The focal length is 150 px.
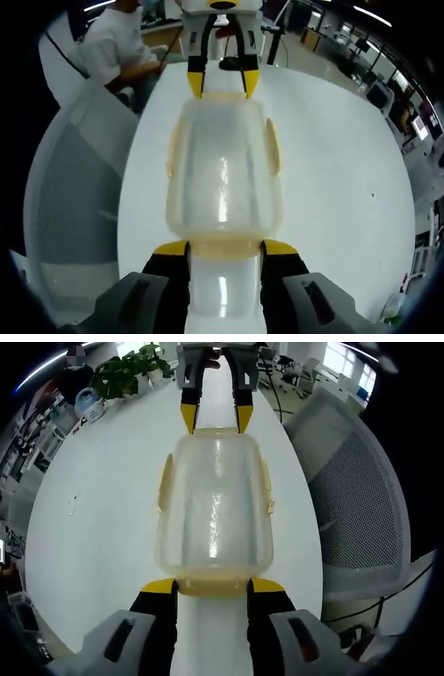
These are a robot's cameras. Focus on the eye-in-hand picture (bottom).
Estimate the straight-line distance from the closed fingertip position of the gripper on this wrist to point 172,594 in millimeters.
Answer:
50

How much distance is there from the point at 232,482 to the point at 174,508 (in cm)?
8.3

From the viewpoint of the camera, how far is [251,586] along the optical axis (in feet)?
0.30

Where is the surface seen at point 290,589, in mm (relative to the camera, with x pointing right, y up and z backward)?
(113, -125, -189)

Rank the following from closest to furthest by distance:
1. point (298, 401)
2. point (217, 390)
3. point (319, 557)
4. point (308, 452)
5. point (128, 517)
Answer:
point (319, 557), point (128, 517), point (308, 452), point (217, 390), point (298, 401)

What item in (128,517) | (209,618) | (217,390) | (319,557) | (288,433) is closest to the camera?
(209,618)

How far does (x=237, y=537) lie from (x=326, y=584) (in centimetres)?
20.2

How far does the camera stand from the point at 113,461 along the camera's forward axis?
312mm

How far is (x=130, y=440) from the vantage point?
0.34m

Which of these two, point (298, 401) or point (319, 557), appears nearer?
point (319, 557)

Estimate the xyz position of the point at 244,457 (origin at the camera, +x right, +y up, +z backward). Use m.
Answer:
(0.036, 0.075, -0.201)

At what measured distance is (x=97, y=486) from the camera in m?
0.28

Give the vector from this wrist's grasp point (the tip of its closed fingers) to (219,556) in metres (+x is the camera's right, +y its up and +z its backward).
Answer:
(0.002, -0.004, -0.044)

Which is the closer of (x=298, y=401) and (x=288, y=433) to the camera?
(x=288, y=433)

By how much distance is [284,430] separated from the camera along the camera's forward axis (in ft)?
1.08

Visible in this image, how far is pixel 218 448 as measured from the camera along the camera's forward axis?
0.664ft

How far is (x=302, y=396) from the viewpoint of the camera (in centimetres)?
195.1

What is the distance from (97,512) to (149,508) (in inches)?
6.02

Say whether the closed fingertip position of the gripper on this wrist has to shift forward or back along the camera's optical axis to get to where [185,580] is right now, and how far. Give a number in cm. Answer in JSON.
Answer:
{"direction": "back", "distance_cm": 1.9}

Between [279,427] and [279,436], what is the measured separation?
4.1 centimetres

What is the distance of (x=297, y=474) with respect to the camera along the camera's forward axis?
0.27 meters

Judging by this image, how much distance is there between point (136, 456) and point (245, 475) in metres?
0.28

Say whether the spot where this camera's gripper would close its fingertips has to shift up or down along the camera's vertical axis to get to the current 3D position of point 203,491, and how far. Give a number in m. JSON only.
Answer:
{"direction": "up", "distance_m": 0.075}

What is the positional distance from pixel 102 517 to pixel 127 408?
54.6cm

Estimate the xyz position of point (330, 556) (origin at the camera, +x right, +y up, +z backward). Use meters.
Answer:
(0.207, -0.086, -0.206)

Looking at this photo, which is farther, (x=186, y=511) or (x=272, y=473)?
(x=272, y=473)

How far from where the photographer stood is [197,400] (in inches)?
5.84
